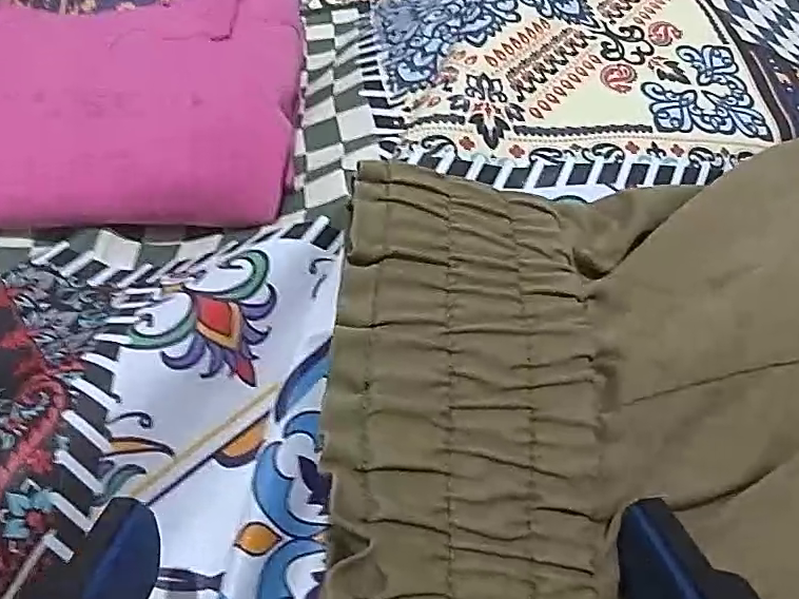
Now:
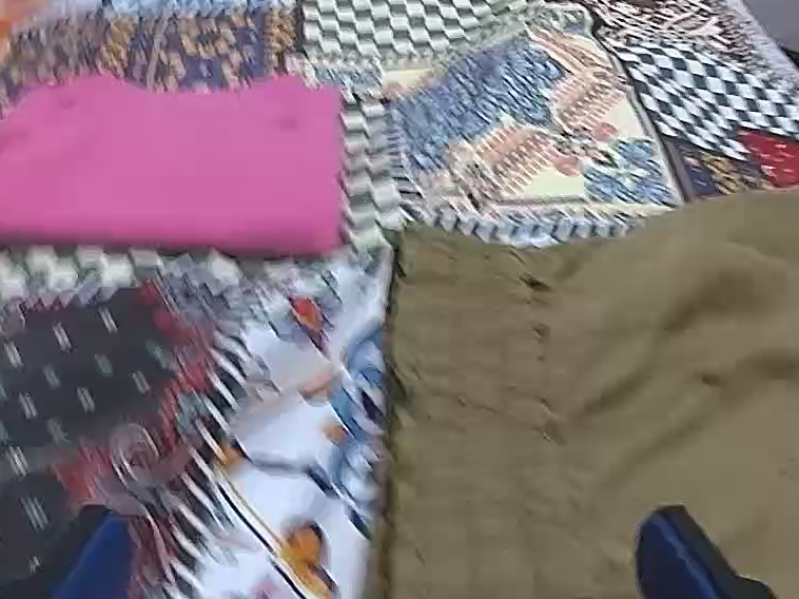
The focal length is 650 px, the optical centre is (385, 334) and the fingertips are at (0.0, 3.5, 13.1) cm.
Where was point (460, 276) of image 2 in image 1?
[452, 250]
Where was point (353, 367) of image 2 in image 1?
[285, 412]
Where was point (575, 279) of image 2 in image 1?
[651, 256]
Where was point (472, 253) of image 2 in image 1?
[473, 208]
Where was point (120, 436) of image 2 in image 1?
out of view
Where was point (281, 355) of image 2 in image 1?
[173, 394]
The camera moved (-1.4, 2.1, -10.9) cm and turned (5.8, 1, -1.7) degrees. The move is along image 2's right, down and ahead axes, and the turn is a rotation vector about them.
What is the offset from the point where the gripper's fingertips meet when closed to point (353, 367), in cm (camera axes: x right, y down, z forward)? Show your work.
Same point in image 1: (285, 412)
Lens distortion: small
Corrected for the turn = (285, 412) rotated by (-5.8, -1, 1.7) degrees = (268, 477)
Parallax in y = 477 − 367 = 110 px
Pixels from centre = 477 − 334 = 143 px
Depth = (focal length × move down − pixels from centre × move ahead) ÷ parallax = (650 × 2.1 − 143 × (-10.9)) ÷ 110 = (1365 − (-1558.7)) ÷ 110 = 2923.7 ÷ 110 = 26.6 cm
Right of the camera = (x − centre x) × depth ÷ focal length = (353 − 385) × 26.6 ÷ 650 = -1.3 cm
Down from the camera = (y − centre y) × depth ÷ focal length = (367 − 334) × 26.6 ÷ 650 = 1.4 cm
Offset = (right, down, depth) − fingertips = (-1.3, 1.4, 26.6) − (0.0, 3.5, 13.1) = (-1.3, -2.1, 13.5) cm
Between the fingers? no
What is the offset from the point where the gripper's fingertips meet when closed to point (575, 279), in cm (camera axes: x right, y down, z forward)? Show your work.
Same point in image 1: (651, 256)
Lens distortion: too large to triangulate
Estimated depth ≈ 26.2 cm
Right of the camera ≈ 7.9 cm
Down from the camera ≈ -2.3 cm
Offset = (right, down, depth) − fingertips = (7.9, -2.3, 26.2) − (0.0, 3.5, 13.1) = (7.9, -5.8, 13.1) cm
Between the fingers? no
